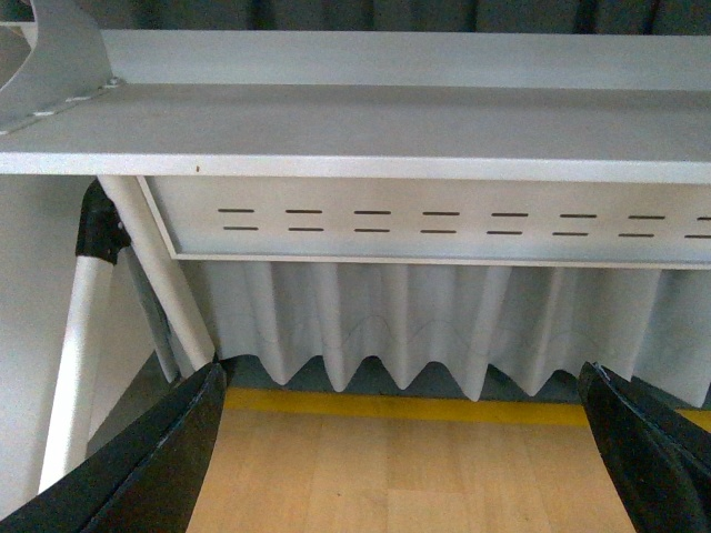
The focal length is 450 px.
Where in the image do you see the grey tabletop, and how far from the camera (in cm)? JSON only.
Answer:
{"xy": [389, 123], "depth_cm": 44.8}

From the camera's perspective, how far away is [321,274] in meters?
0.665

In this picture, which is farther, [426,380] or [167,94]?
[426,380]

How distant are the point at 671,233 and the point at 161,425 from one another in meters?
0.674

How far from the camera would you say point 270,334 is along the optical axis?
2.380ft

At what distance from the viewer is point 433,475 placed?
2.297 feet

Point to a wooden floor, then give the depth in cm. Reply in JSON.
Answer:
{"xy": [400, 468], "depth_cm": 71.4}

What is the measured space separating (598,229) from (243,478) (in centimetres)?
63.0

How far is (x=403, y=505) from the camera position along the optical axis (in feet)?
2.164

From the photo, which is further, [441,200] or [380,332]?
[380,332]

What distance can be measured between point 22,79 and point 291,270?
412mm

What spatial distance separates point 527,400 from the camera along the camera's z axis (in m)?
0.830

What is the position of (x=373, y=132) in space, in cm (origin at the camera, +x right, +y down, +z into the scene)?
(1.8, -13.7, 43.2)

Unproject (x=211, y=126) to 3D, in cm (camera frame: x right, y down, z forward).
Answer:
(-14.4, -14.8, 44.5)

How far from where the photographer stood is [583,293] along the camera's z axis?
69.1cm

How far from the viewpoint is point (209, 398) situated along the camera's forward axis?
3.55 inches

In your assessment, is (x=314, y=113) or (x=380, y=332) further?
(x=380, y=332)

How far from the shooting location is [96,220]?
50.9 centimetres

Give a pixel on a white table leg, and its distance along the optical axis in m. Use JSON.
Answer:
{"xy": [168, 283], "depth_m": 0.597}

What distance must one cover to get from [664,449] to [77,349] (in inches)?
21.69
